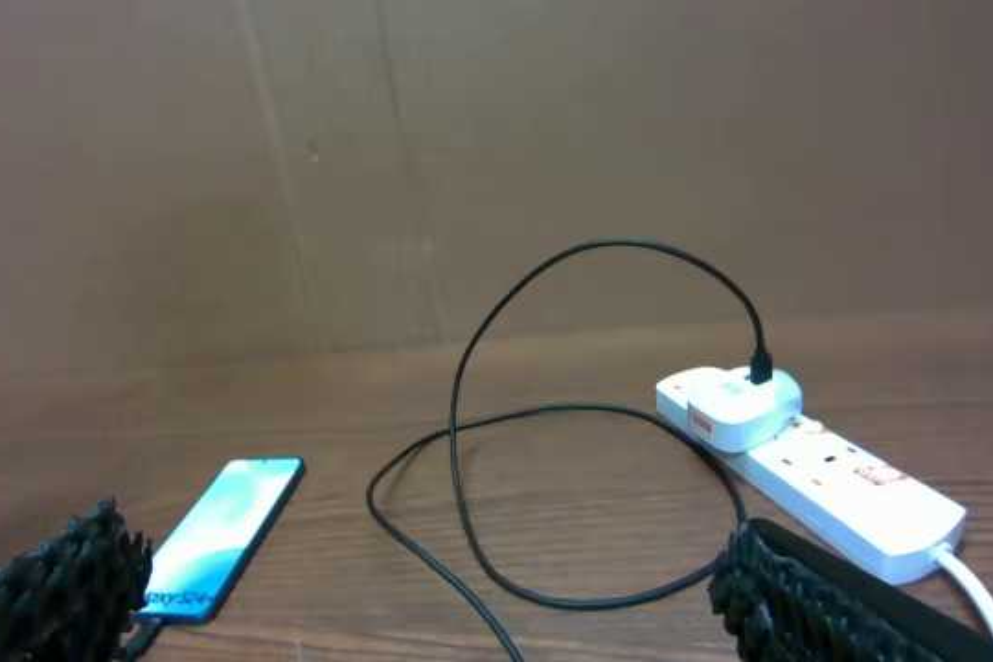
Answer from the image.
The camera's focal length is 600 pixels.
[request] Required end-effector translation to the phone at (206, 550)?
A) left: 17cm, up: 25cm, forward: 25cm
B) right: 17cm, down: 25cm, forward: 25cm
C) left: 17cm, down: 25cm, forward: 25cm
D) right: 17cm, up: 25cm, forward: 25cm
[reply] C
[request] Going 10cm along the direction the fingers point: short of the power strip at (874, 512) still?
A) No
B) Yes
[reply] B
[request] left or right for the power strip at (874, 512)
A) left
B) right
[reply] B
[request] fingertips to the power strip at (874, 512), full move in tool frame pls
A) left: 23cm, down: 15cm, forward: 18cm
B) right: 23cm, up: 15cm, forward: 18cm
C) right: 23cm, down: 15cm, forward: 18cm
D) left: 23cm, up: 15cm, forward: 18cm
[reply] C
